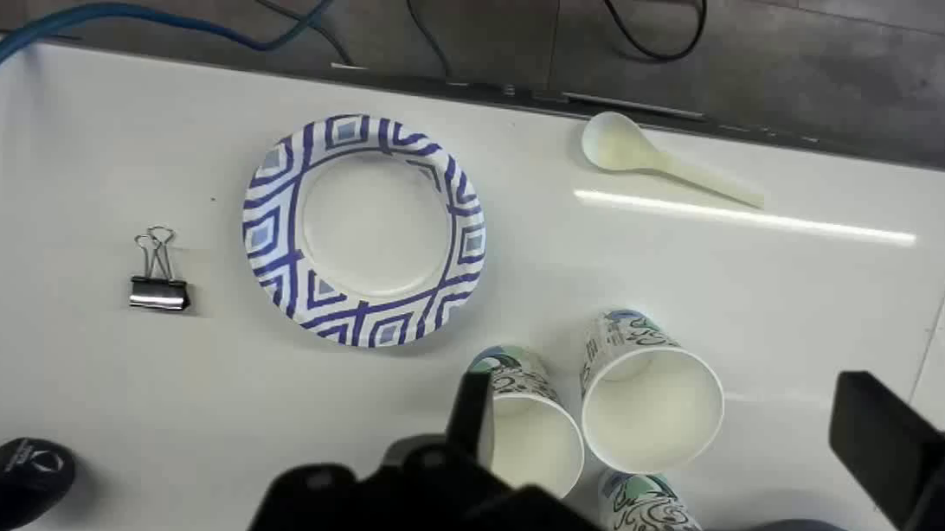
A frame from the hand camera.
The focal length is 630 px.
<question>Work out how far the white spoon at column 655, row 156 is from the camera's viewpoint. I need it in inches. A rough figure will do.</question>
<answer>About 17 in.</answer>
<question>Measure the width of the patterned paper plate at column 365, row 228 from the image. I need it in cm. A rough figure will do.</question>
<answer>About 15 cm.</answer>
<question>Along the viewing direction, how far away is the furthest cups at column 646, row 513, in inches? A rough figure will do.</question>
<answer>About 18 in.</answer>
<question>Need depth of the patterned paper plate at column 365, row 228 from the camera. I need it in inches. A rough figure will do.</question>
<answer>About 17 in.</answer>
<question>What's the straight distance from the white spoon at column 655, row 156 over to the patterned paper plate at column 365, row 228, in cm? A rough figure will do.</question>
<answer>About 21 cm.</answer>
